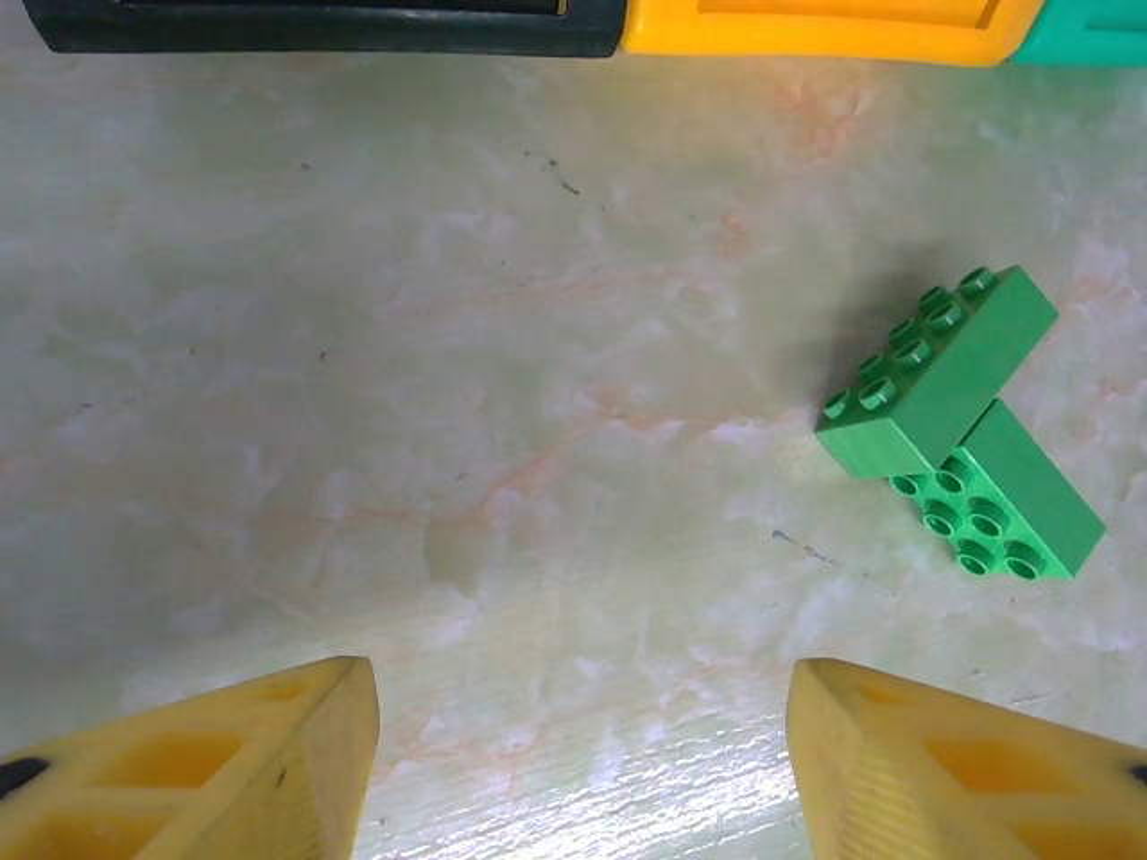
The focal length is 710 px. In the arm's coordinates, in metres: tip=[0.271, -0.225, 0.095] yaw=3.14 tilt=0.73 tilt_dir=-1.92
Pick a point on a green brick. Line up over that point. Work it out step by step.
Green brick: pixel (918, 395)
Spot straight below the gripper: (486, 604)
Error right in the image ~ 0.101 m
Error up in the image ~ 0.053 m
Image right, in the arm's axes = (cos(yaw), sin(yaw)) = (cos(3.14), sin(3.14)) = (-1.000, 0.002)
Image up, in the arm's axes = (-sin(yaw), cos(yaw)) = (-0.002, -1.000)
Move = error right * image right + error up * image up = 0.101 * (-1.000, 0.002) + 0.053 * (-0.002, -1.000) = (-0.101, -0.053) m
Target = tip + move = (0.271, -0.225) + (-0.101, -0.053) = (0.170, -0.278) m
Distance to move = sqrt((-0.101)**2 + (-0.053)**2) = 0.114 m
Lined up to begin with (within 0.02 m)? 0.114 >= 0.02, so no
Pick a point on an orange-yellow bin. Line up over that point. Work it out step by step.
Orange-yellow bin: pixel (929, 31)
Spot straight below the gripper: (486, 604)
Error right in the image ~ 0.107 m
Error up in the image ~ 0.151 m
Image right, in the arm's axes = (cos(yaw), sin(yaw)) = (cos(3.14), sin(3.14)) = (-1.000, 0.002)
Image up, in the arm's axes = (-sin(yaw), cos(yaw)) = (-0.002, -1.000)
Move = error right * image right + error up * image up = 0.107 * (-1.000, 0.002) + 0.151 * (-0.002, -1.000) = (-0.107, -0.151) m
Target = tip + move = (0.271, -0.225) + (-0.107, -0.151) = (0.164, -0.376) m
Distance to move = sqrt((-0.107)**2 + (-0.151)**2) = 0.185 m
Lined up to begin with (within 0.02 m)? 0.185 >= 0.02, so no
